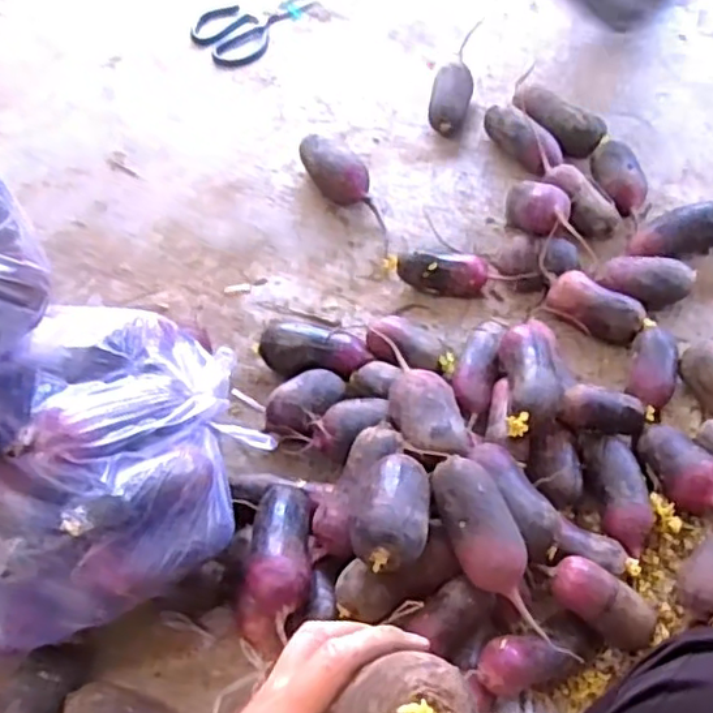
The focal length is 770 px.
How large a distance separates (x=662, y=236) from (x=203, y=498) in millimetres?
627

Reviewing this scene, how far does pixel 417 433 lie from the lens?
745 mm

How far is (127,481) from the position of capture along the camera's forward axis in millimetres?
639

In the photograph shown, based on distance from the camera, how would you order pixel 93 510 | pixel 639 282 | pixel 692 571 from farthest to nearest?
1. pixel 639 282
2. pixel 692 571
3. pixel 93 510

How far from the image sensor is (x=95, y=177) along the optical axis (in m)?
1.14

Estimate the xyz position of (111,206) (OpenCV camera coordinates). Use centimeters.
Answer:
(-31.5, -19.0, 110.3)

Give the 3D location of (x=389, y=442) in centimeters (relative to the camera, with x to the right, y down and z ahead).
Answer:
(3.3, 8.6, 75.2)

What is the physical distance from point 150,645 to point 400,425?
334 millimetres

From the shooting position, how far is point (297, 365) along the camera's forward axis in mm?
898

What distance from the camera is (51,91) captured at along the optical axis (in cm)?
124.7

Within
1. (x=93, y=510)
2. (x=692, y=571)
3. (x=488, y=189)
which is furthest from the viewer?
(x=488, y=189)

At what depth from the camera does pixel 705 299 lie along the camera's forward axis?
0.94 m

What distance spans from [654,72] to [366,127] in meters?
0.43

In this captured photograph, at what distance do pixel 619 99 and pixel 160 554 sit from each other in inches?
35.34

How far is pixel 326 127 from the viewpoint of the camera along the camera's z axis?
45.25 inches

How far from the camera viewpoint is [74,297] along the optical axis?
103.3 cm

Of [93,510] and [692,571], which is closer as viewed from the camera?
[93,510]

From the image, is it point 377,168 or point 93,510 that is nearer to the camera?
point 93,510

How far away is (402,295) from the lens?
38.92 inches

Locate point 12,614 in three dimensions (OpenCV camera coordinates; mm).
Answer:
(-285, 219, 666)

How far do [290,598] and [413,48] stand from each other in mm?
894

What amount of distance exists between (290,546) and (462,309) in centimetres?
39.8

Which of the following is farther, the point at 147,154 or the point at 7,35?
the point at 7,35
